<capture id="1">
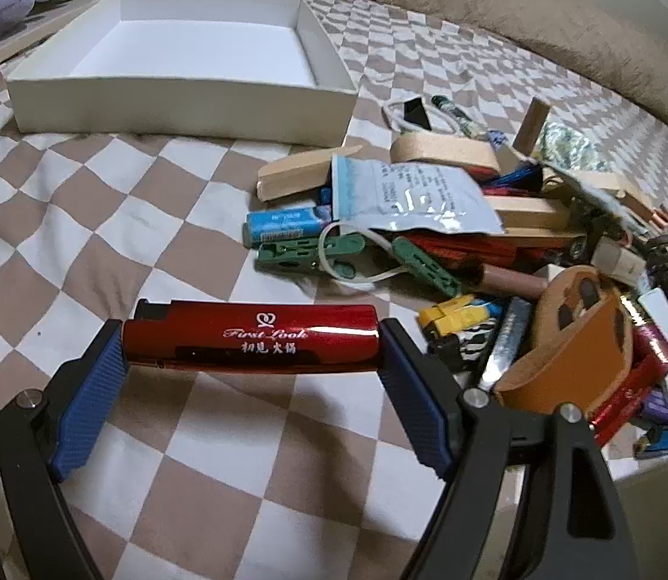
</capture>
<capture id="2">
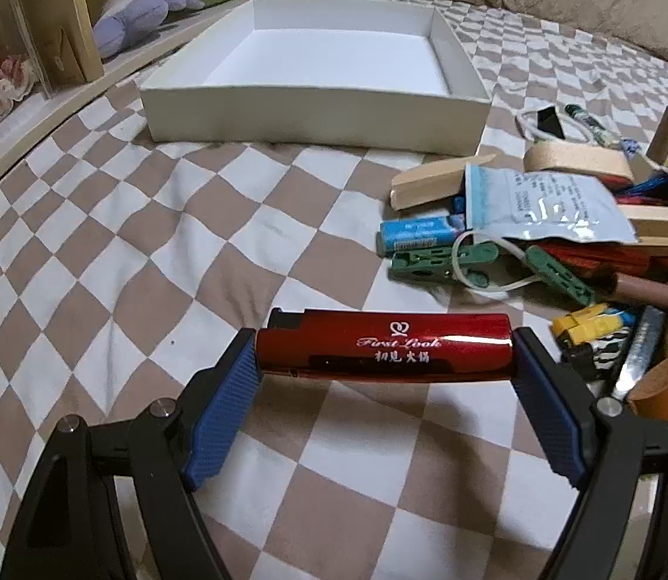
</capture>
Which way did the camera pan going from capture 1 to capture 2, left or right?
left
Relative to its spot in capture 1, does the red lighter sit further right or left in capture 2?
right
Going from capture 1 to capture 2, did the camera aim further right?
no
